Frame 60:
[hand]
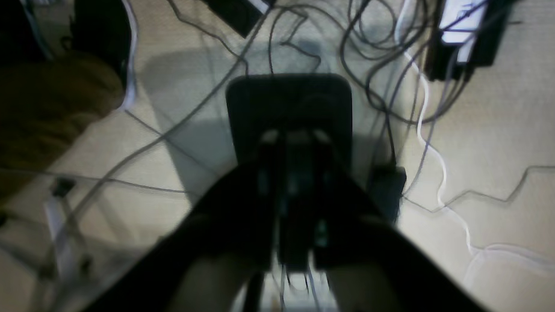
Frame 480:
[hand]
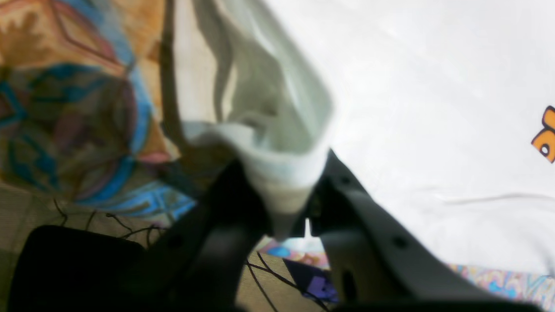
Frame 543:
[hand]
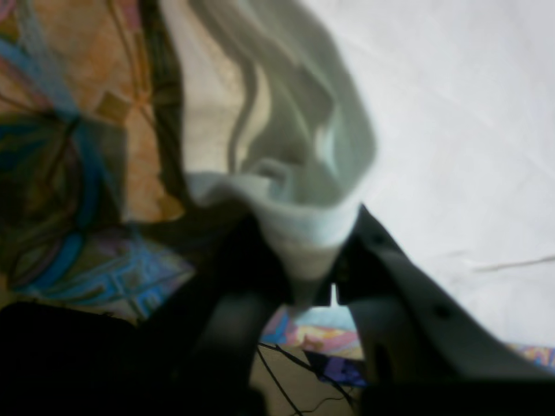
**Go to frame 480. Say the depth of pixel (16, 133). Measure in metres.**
0.095m

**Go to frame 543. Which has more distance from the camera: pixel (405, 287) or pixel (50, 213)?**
pixel (50, 213)

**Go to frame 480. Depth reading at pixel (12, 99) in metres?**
0.092m

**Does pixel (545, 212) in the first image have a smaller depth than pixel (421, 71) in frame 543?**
no

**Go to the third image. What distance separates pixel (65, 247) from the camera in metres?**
0.110m

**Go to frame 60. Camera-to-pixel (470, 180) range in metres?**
0.282m

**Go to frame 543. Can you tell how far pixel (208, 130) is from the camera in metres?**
0.105m

